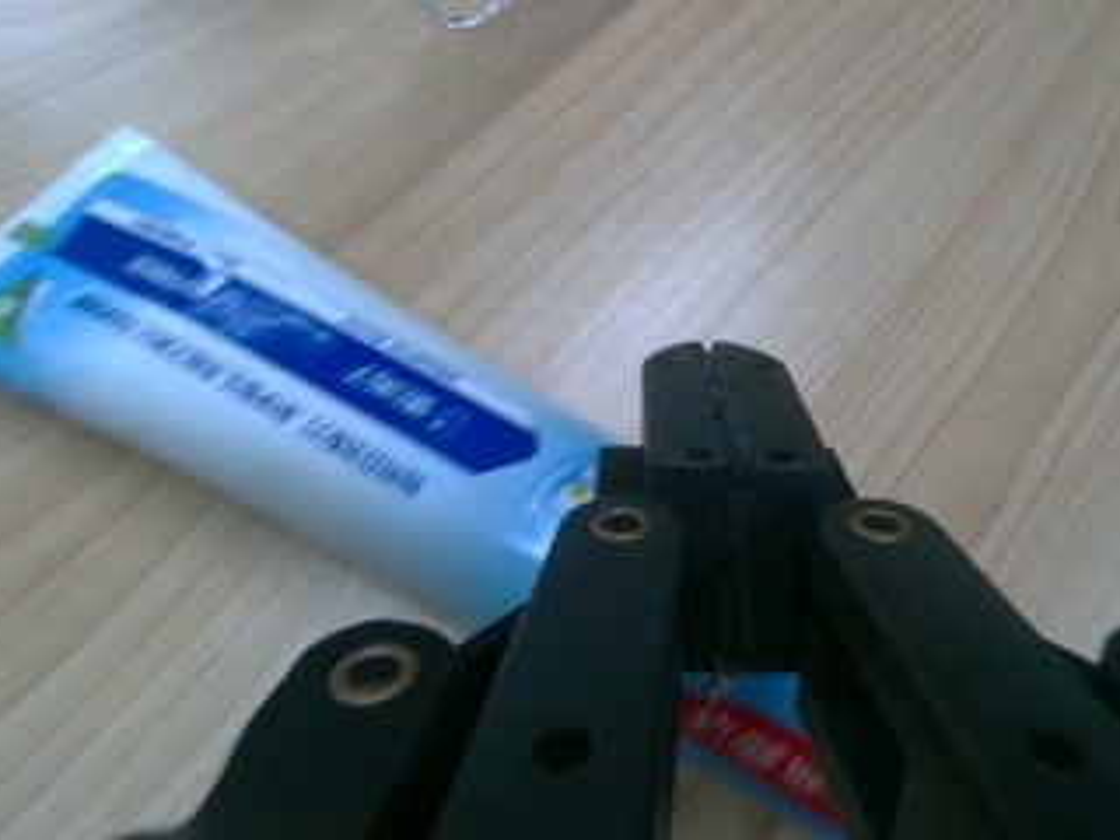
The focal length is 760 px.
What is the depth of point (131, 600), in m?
0.132
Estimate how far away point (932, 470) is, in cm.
15.3
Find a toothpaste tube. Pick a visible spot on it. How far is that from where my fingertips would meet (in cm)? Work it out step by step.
Where the fingertips would meet: pixel (726, 433), depth ≈ 11.2 cm
Toothpaste tube: pixel (141, 306), depth ≈ 13.1 cm
Forward = object depth − fingertip depth = 13.1 − 11.2 = 1.9 cm
Right of the fingertips ≈ -9.9 cm
Down from the fingertips ≈ -2.2 cm
Distance = √(forward² + right² + down²) = √(1.9² + (-9.9)² + (-2.2)²) = 10.3 cm
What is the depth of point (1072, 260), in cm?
17.6
